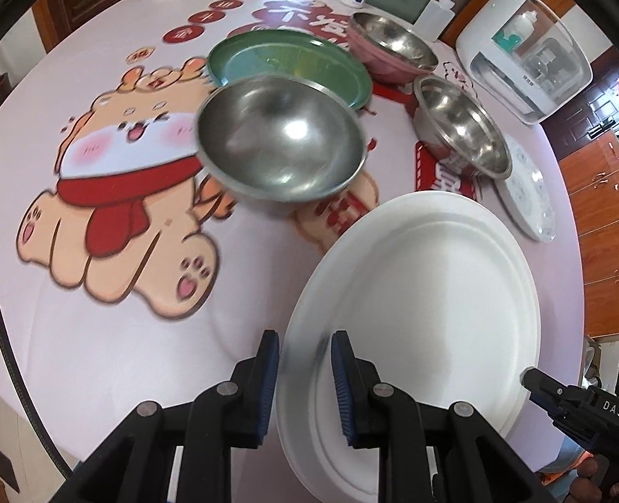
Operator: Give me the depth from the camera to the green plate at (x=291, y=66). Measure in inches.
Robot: approx. 10.2 in
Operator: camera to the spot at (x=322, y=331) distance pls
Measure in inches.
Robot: approx. 4.9 in
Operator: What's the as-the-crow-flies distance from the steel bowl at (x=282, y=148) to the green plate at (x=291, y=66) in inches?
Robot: approx. 6.2 in
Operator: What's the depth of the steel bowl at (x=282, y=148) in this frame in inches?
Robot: approx. 7.5 in
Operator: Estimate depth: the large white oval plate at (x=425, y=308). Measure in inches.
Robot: approx. 6.0 in
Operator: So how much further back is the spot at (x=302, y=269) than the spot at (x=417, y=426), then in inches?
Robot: approx. 5.5 in
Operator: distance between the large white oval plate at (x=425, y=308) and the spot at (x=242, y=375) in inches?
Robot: approx. 4.7 in
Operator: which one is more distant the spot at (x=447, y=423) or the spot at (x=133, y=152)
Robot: the spot at (x=133, y=152)
